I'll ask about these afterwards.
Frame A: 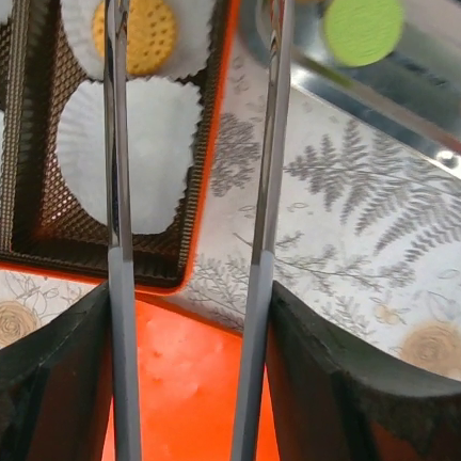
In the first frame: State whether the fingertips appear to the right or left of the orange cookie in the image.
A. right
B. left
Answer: A
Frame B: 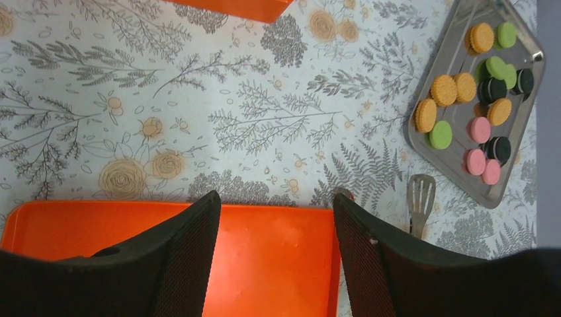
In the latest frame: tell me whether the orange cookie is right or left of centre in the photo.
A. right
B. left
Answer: A
